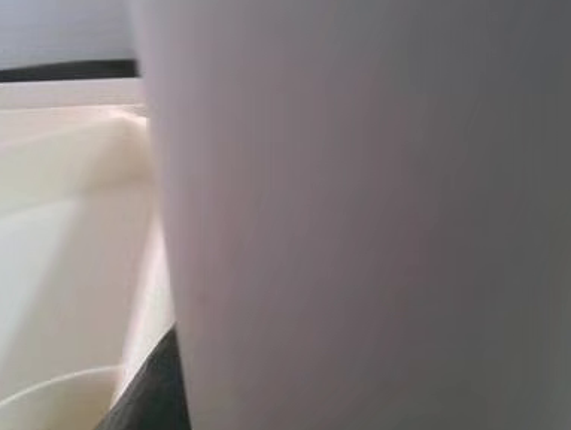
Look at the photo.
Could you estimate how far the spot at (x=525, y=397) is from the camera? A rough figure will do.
5 cm
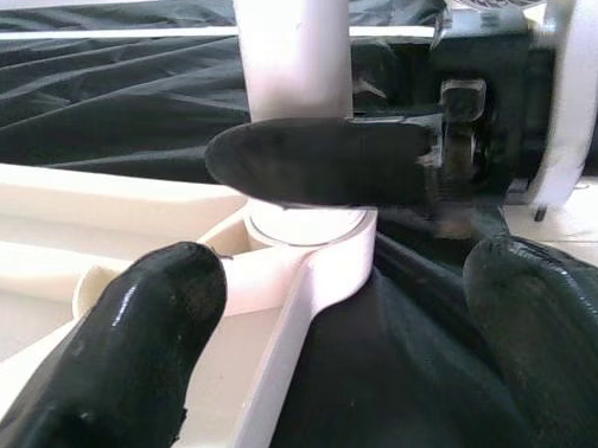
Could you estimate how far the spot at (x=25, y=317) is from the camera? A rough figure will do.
22 cm
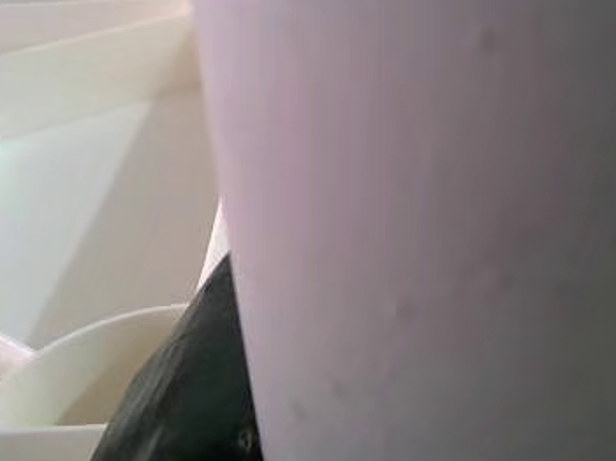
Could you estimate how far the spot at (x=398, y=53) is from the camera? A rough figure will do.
4 cm
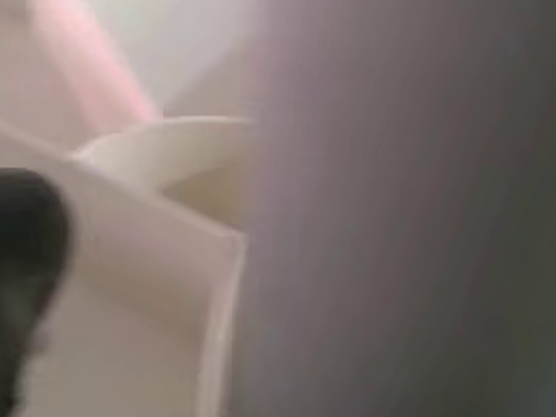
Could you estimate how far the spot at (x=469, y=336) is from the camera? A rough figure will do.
6 cm
